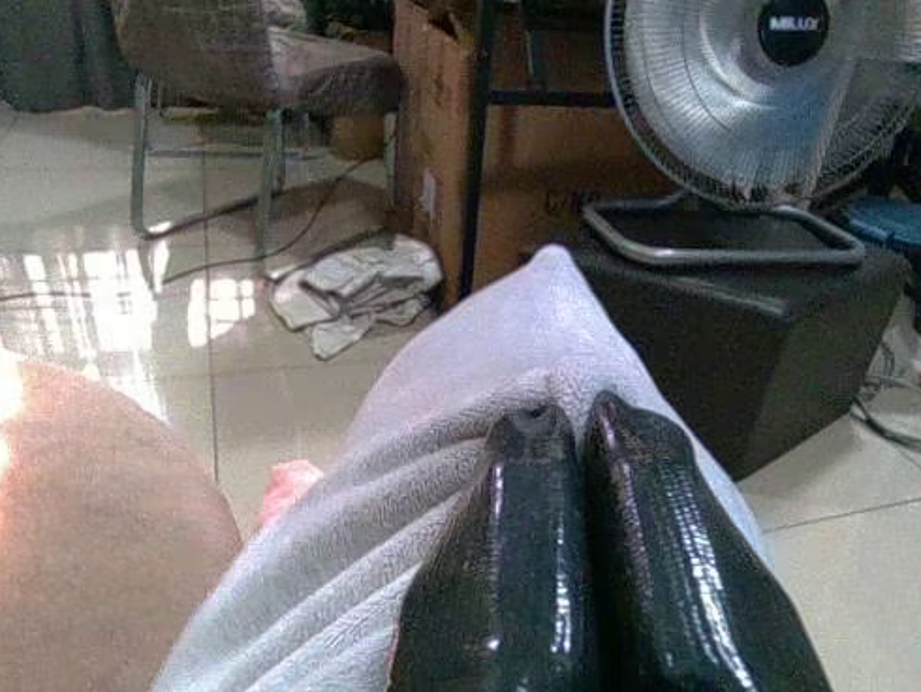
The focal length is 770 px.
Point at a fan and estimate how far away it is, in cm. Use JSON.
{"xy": [773, 32], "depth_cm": 93.7}
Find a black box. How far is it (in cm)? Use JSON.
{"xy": [760, 356], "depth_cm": 99.9}
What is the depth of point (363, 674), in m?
0.085
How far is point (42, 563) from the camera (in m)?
0.424
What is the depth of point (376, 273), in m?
1.342
